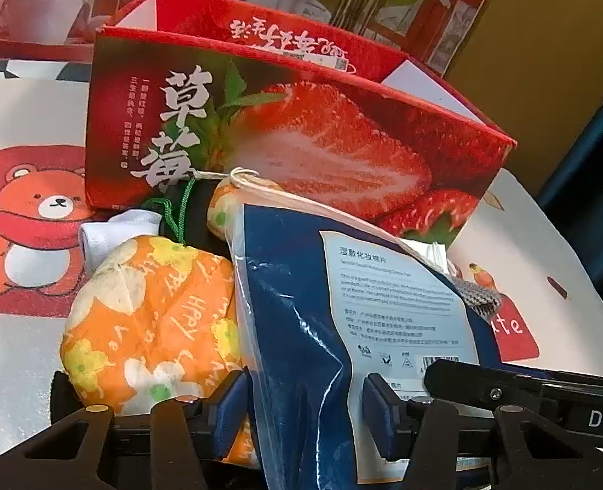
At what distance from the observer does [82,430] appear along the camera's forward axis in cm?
7.9

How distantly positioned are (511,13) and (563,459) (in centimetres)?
75.3

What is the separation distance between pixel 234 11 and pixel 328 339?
1.162 ft

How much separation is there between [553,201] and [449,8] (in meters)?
0.404

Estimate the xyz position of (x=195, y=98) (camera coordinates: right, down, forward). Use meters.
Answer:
(-0.059, -0.082, 0.213)

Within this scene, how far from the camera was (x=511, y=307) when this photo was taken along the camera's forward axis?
0.344 meters

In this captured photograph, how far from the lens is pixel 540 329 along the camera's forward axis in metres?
0.340

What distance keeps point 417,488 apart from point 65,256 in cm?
23.4

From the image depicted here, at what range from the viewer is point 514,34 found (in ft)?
1.935

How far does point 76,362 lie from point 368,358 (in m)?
0.108

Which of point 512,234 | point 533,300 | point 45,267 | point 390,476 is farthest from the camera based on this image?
point 512,234

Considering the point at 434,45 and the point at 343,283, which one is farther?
the point at 434,45

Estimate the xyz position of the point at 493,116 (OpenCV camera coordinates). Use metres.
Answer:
(0.356, -0.248, 0.682)

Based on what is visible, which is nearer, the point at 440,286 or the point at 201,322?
the point at 201,322

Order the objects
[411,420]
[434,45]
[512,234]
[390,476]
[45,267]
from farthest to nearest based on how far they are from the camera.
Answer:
1. [434,45]
2. [512,234]
3. [45,267]
4. [390,476]
5. [411,420]

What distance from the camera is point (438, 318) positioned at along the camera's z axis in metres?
0.180

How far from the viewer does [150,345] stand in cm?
13.0

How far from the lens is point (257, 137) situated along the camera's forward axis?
238 mm

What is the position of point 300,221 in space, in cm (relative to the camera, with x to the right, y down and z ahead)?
(0.0, -1.1, 18.6)

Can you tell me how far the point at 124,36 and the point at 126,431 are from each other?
0.188m

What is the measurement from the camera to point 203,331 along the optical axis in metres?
0.140

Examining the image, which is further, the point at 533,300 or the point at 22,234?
the point at 533,300

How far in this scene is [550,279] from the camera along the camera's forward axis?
0.415m
